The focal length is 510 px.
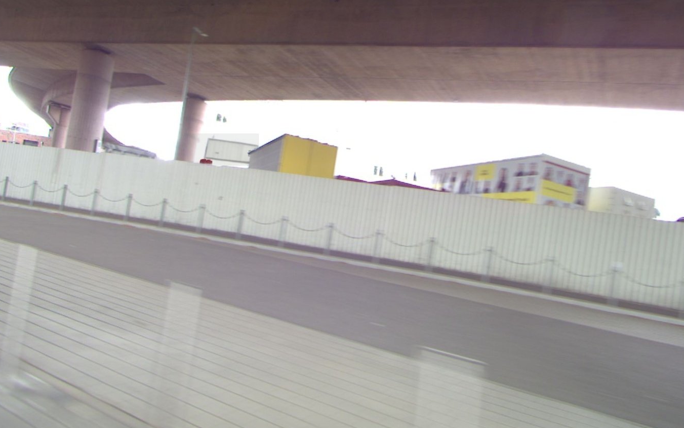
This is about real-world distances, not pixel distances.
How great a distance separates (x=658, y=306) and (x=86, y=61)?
1331 inches

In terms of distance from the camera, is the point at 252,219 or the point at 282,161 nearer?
the point at 252,219

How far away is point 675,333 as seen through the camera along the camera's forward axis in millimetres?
9744

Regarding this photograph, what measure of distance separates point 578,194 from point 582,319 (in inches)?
377

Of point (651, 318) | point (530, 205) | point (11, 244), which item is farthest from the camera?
point (530, 205)

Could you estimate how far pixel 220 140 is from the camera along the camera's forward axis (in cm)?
7531

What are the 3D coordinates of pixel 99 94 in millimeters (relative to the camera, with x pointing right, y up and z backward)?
(-15605, 7385, -33499)

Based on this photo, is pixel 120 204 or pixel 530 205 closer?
pixel 530 205

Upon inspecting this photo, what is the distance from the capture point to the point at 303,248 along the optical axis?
17424mm

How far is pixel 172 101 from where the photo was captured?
151ft

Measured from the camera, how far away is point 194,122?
136 ft

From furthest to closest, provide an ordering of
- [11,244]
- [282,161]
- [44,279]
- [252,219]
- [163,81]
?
[163,81], [282,161], [252,219], [11,244], [44,279]

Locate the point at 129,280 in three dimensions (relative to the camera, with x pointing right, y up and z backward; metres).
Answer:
(-3.37, -1.02, -8.20)

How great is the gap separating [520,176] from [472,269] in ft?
13.4

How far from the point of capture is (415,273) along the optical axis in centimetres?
1330

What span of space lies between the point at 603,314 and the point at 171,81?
1394 inches

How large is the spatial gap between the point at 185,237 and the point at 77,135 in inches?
855

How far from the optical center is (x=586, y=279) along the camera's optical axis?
1550cm

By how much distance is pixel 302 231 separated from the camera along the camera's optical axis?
19013 millimetres

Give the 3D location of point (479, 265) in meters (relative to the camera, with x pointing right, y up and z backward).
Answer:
(4.60, -1.65, -16.74)

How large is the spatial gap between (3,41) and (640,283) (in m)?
42.7

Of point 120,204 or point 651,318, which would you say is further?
point 120,204

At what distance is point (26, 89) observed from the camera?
228 feet
